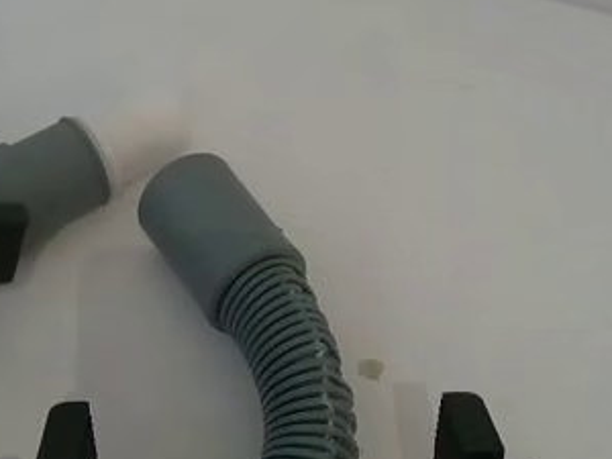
The direct distance between the surface at (294, 241) and the surface at (382, 196) works out to three centimetres.
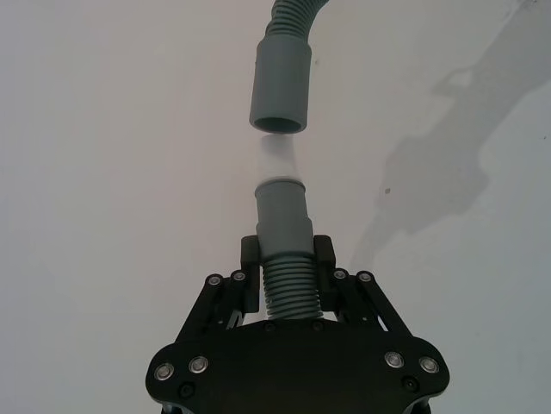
The direct distance between the surface at (187, 225) and the surface at (498, 222) works out to thirty-one centimetres.
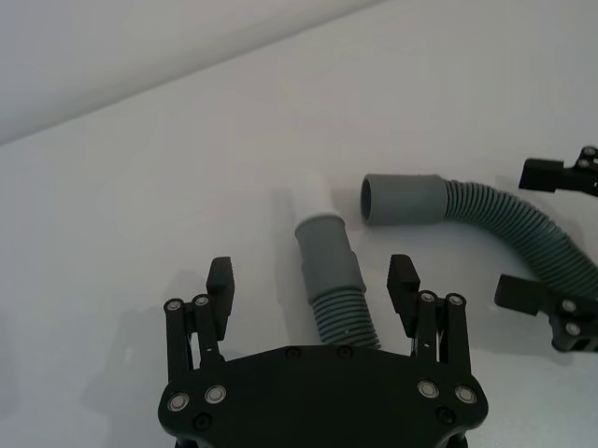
The direct distance between the surface at (308, 127) and the surface at (198, 107) works out to eight centimetres.
